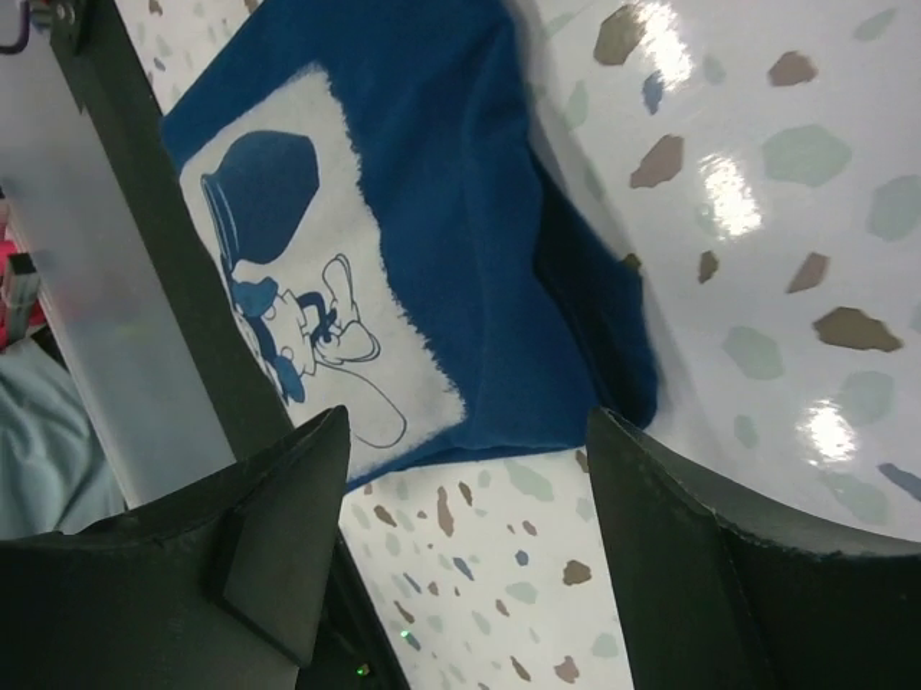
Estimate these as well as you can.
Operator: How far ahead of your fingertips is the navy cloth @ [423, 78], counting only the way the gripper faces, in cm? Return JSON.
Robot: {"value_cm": 11.8}
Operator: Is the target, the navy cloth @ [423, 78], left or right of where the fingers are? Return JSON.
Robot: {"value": "left"}
